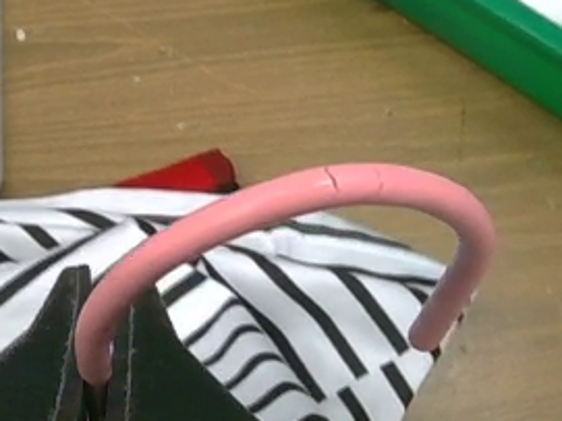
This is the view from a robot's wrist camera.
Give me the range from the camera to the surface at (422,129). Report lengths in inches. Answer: approx. 15.5in
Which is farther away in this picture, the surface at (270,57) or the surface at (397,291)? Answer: the surface at (270,57)
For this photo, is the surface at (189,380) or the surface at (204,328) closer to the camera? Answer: the surface at (189,380)
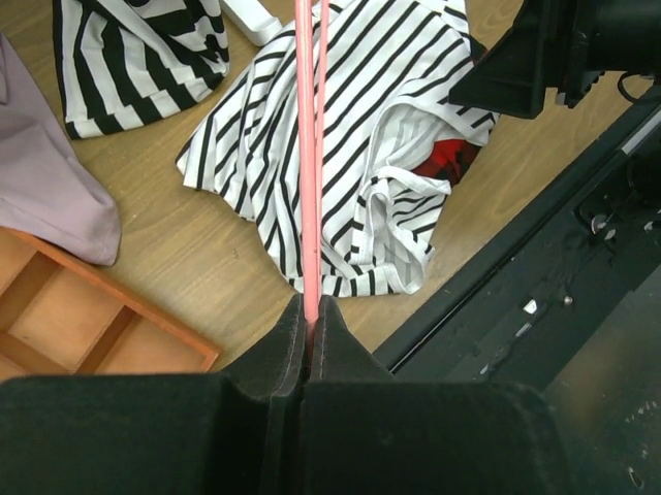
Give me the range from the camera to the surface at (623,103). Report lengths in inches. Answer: approx. 19.6in
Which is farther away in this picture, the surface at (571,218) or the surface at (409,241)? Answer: the surface at (571,218)
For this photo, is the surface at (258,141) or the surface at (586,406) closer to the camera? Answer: the surface at (258,141)
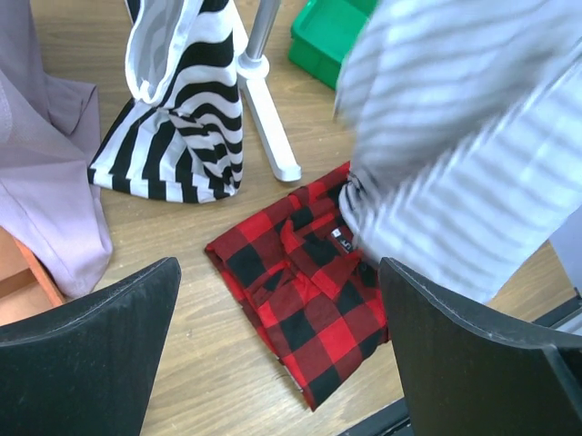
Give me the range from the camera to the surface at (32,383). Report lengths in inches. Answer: approx. 2.6in
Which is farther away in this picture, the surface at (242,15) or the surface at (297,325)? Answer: the surface at (242,15)
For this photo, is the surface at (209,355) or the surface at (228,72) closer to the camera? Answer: the surface at (228,72)
